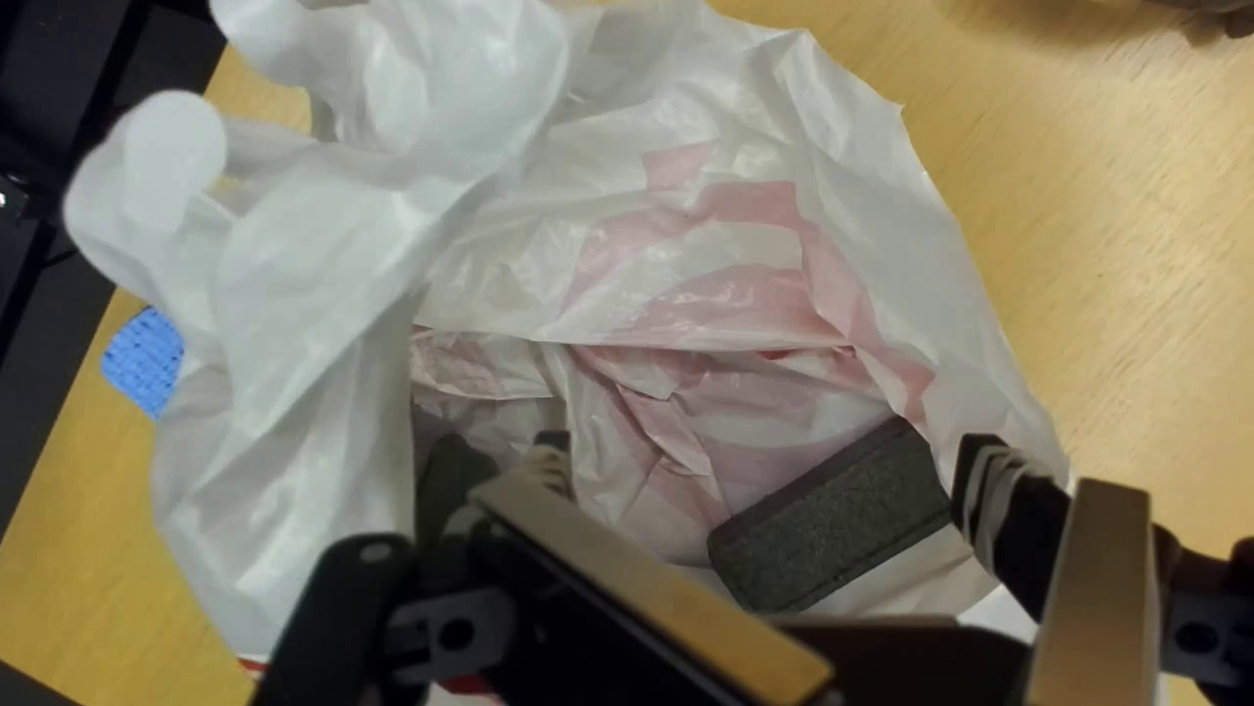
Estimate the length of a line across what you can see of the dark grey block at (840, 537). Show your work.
Physical span ~ 5.8 cm
Opposite edges: (802, 475), (862, 573)
Span in the image = sqrt((862 - 802)**2 + (573 - 475)**2) = 115 px
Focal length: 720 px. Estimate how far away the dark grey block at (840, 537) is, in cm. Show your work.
Depth = focal length * physical span / span in the image = 720 * 5.8 / 115 = 36.3 cm
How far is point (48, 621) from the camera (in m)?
0.437
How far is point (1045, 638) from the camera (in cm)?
8.2
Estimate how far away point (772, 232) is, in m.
0.330
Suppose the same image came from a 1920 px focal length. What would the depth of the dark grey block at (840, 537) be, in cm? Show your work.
Depth = focal length * physical span / span in the image = 1920 * 5.8 / 115 = 96.8 cm
